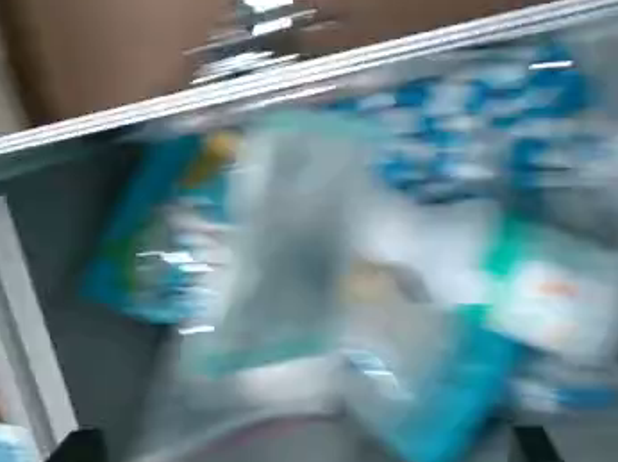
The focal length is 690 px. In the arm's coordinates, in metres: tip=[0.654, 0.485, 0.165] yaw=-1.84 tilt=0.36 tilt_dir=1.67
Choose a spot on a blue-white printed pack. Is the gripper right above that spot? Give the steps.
Blue-white printed pack: at (467, 127)
Spot straight below the gripper: (432, 267)
Error right in the picture: about 0.007 m
Error up in the picture: about 0.050 m
Picture right, in the arm's axes = (cos(yaw), sin(yaw)) = (cos(-1.84), sin(-1.84)) = (-0.266, -0.964)
Picture up, in the arm's axes = (-sin(yaw), cos(yaw)) = (0.964, -0.266)
Move = error right * picture right + error up * picture up = 0.007 * (-0.266, -0.964) + 0.050 * (0.964, -0.266) = (0.046, -0.020) m
New position = tip + move = (0.654, 0.485) + (0.046, -0.020) = (0.700, 0.465) m
Distance to move = sqrt(0.046^2 + (-0.020)^2) = 0.050 m
Lined up (within 0.02 m)? 0.050 >= 0.02, so no
